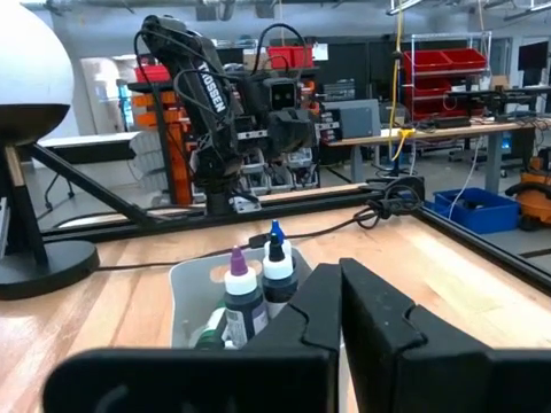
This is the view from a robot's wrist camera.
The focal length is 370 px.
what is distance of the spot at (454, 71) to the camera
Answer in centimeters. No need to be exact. The depth is 372 cm.
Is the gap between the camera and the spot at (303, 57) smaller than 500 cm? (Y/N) Y.
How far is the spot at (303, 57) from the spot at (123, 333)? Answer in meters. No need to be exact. Close to 2.04 m.
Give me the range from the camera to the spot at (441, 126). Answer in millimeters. Its depth is about 2463 mm.
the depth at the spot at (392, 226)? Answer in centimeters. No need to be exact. It's about 66 cm away.
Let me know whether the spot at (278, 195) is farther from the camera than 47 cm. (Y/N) Y.
